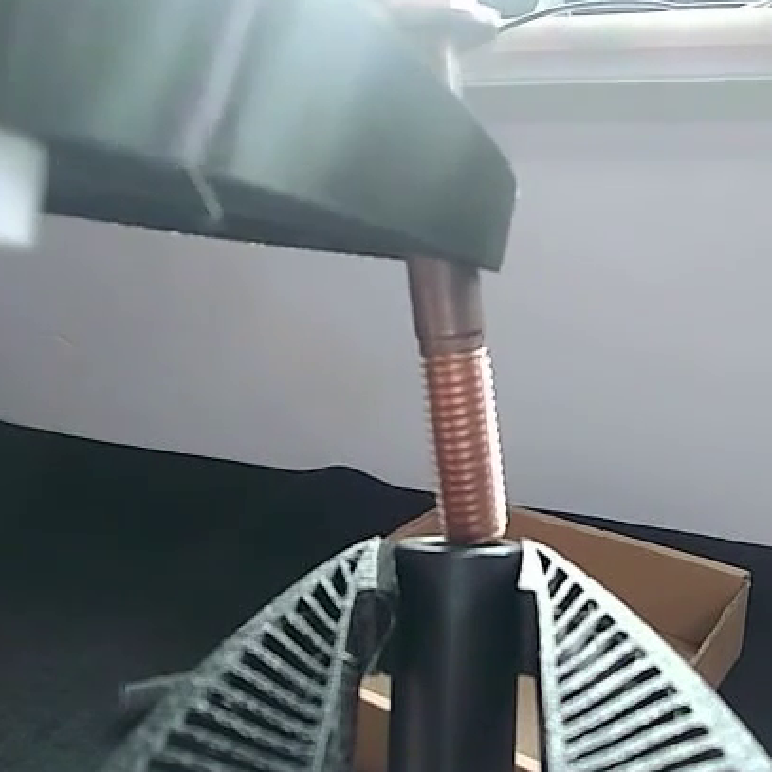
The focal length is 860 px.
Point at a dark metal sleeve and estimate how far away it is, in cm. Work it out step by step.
Pixel: (454, 664)
Endpoints: (390, 671), (515, 676)
Size in pixels = √((515 − 390)² + (676 − 671)²) = 125 px
Actual size ≈ 1.9 cm
Distance from the camera = focal length × actual size ÷ size in pixels = 860 × 1.9 ÷ 125 = 13.1 cm
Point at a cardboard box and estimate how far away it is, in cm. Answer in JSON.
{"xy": [691, 598], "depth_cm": 39.0}
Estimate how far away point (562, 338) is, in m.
0.496
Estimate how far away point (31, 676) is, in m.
0.389
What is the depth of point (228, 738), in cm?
9.2
